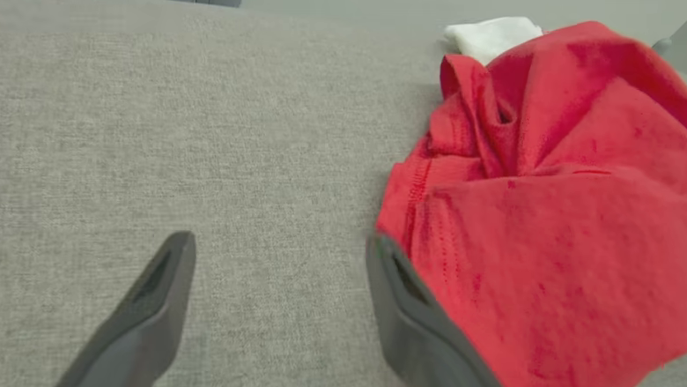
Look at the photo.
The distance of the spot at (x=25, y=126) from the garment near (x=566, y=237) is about 223 millimeters.
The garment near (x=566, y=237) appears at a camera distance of 169 millimeters.
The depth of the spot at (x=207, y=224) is 172 millimeters.
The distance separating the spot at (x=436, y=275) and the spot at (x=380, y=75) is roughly 167 millimeters.
